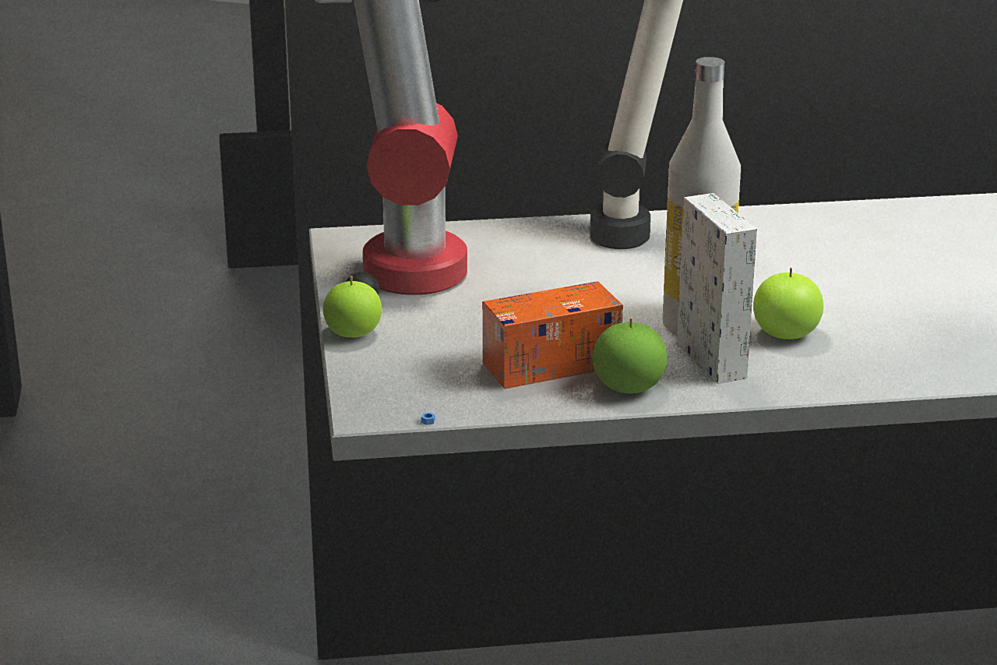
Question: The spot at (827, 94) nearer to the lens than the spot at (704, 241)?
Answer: no

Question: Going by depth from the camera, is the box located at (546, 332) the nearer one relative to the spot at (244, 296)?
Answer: yes

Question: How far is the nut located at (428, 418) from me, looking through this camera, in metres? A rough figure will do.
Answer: 2.0

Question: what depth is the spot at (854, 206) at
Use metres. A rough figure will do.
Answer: 2.4

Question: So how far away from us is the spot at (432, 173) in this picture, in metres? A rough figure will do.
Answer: 2.2

